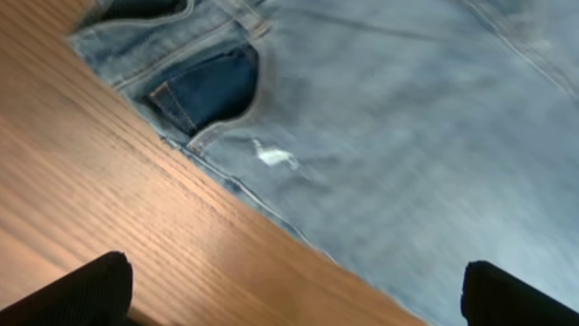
Prompt: how much to nudge the hand left or right for the jeans at x=407, y=77
No need to be exact.
Response: 0.08 m to the right

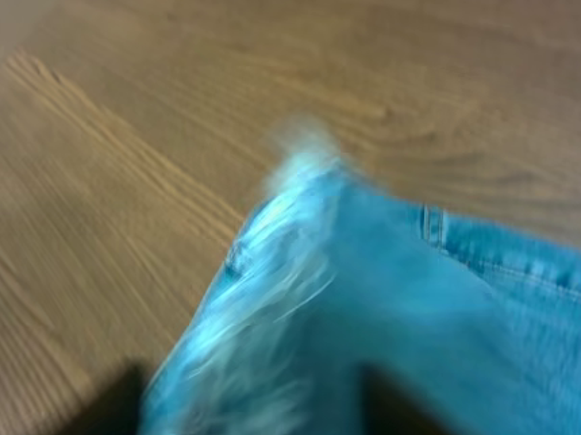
Prompt: how much to nudge the hand left or right for the jeans at x=526, y=337
No need to be exact.
Response: 0.14 m to the right

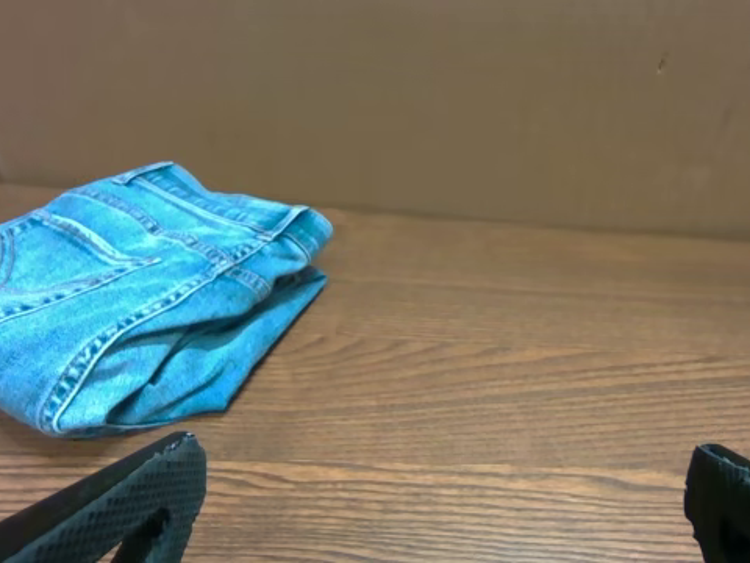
Prompt: how much to nudge the hand left or right for the jeans at x=127, y=296
No need to be exact.
Response: 0.20 m to the left

